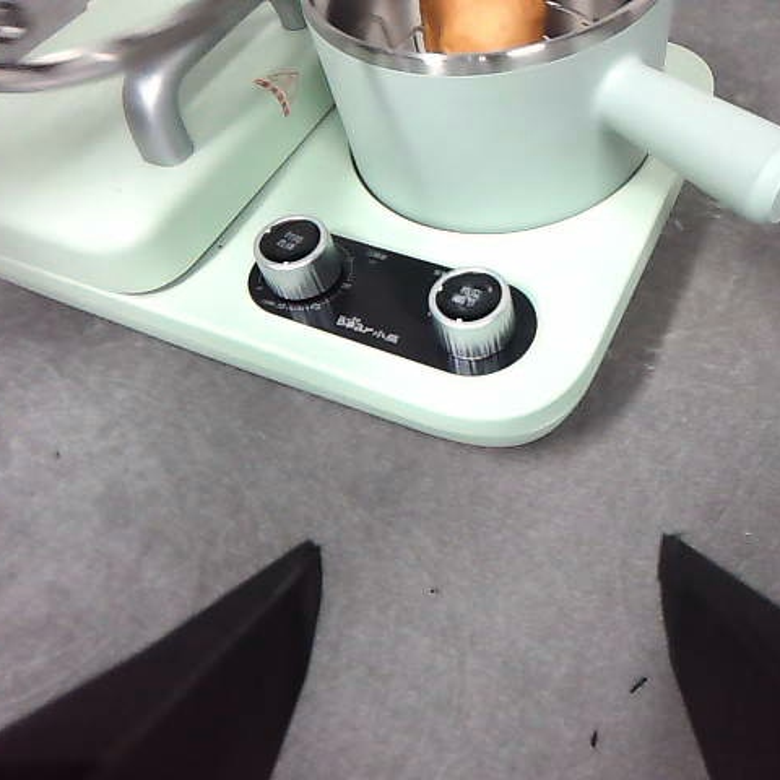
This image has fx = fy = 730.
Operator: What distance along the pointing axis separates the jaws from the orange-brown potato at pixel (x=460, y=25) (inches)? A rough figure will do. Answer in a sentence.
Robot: Depth-wise, along the approach, the orange-brown potato at pixel (x=460, y=25) lies in front of the fingers by 9 in.
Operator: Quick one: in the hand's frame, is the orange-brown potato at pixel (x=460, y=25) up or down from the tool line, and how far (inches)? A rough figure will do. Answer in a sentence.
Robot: The gripper's vertical error to the orange-brown potato at pixel (x=460, y=25), expressed in its own frame, is 4 in up.
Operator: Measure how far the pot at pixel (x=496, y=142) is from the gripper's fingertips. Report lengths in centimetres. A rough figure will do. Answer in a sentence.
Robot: The pot at pixel (x=496, y=142) sits 21 cm from the gripper's fingertips.
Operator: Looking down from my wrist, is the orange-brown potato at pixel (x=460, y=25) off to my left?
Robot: Yes.
